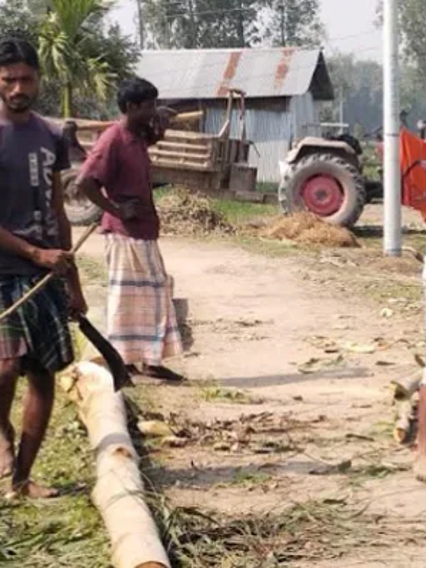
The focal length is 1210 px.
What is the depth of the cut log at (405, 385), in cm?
712.9
